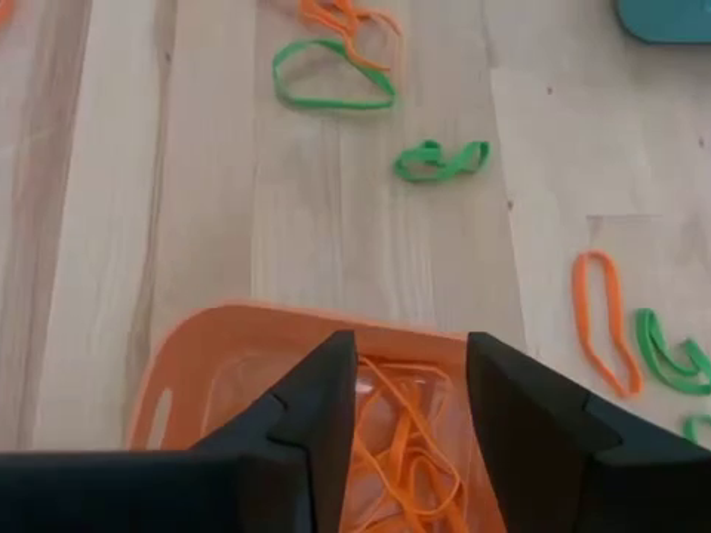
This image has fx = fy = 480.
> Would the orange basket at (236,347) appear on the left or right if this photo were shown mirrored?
right
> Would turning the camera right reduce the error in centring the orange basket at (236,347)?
no
